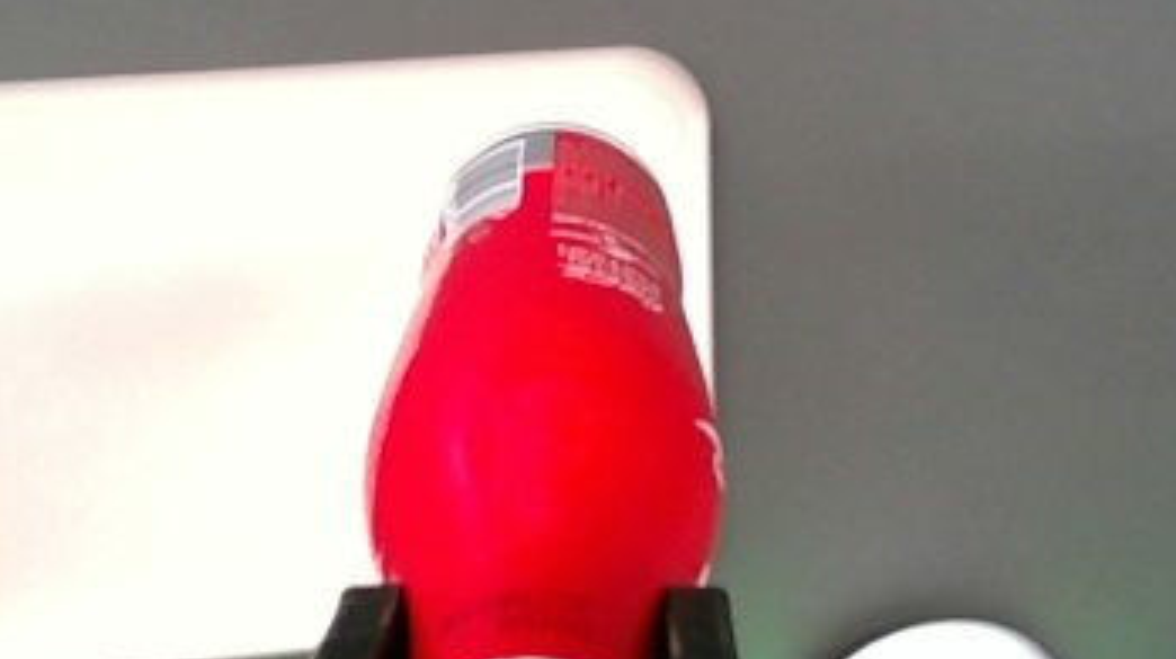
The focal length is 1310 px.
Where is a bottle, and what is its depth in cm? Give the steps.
Pixel: (542, 461)
Opposite edges: (386, 574), (701, 574)
Apparent size = 701 − 386 = 315 px
Real size ≈ 3.8 cm
Depth = focal length × real size ÷ apparent size = 1310 × 3.8 ÷ 315 = 15.8 cm
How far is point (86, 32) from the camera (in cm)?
51.4
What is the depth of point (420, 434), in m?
0.164
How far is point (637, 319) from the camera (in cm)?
18.3
